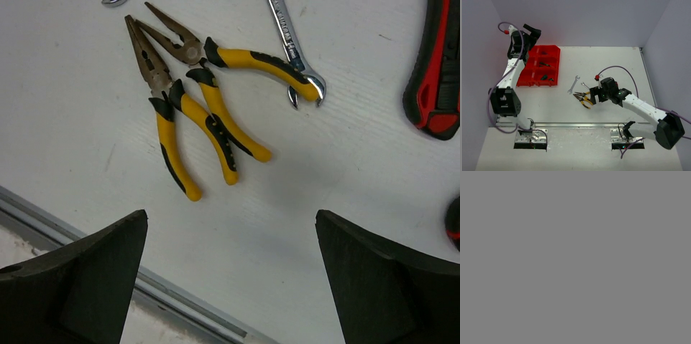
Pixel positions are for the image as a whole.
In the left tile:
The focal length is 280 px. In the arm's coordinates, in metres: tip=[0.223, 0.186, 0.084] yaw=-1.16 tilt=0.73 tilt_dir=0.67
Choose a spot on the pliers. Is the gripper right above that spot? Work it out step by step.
Pliers: pixel (194, 107)
Going straight down, the gripper lands at: (255, 186)
Error right in the image ≈ -0.047 m
Error up in the image ≈ 0.065 m
Image right, in the arm's axes = (cos(yaw), sin(yaw)) = (cos(-1.16), sin(-1.16)) = (0.399, -0.917)
Image up, in the arm's axes = (-sin(yaw), cos(yaw)) = (0.917, 0.399)
Move = error right * image right + error up * image up = -0.047 * (0.399, -0.917) + 0.065 * (0.917, 0.399) = (0.041, 0.069) m
Goal = tip + move = (0.223, 0.186) + (0.041, 0.069) = (0.264, 0.255) m
Distance to move = sqrt(0.041^2 + 0.069^2) = 0.080 m
Lined up (within 0.02 m)? 0.080 >= 0.02, so no
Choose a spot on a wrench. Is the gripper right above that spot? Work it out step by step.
Wrench: pixel (291, 39)
Going straight down, the gripper lands at: (255, 186)
Error right in the image ≈ 0.028 m
Error up in the image ≈ 0.115 m
Image right, in the arm's axes = (cos(yaw), sin(yaw)) = (cos(-1.16), sin(-1.16)) = (0.399, -0.917)
Image up, in the arm's axes = (-sin(yaw), cos(yaw)) = (0.917, 0.399)
Move = error right * image right + error up * image up = 0.028 * (0.399, -0.917) + 0.115 * (0.917, 0.399) = (0.117, 0.020) m
Goal = tip + move = (0.223, 0.186) + (0.117, 0.020) = (0.340, 0.206) m
Distance to move = sqrt(0.117^2 + 0.020^2) = 0.119 m
Lined up (within 0.02 m)? 0.119 >= 0.02, so no
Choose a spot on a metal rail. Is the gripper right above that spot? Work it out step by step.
Metal rail: pixel (60, 227)
Going straight down, the gripper lands at: (255, 186)
Error right in the image ≈ -0.207 m
Error up in the image ≈ -0.052 m
Image right, in the arm's axes = (cos(yaw), sin(yaw)) = (cos(-1.16), sin(-1.16)) = (0.399, -0.917)
Image up, in the arm's axes = (-sin(yaw), cos(yaw)) = (0.917, 0.399)
Move = error right * image right + error up * image up = -0.207 * (0.399, -0.917) + (-0.052) * (0.917, 0.399) = (-0.130, 0.169) m
Goal = tip + move = (0.223, 0.186) + (-0.130, 0.169) = (0.093, 0.355) m
Distance to move = sqrt((-0.130)^2 + 0.169^2) = 0.213 m
Lined up (within 0.02 m)? 0.213 >= 0.02, so no
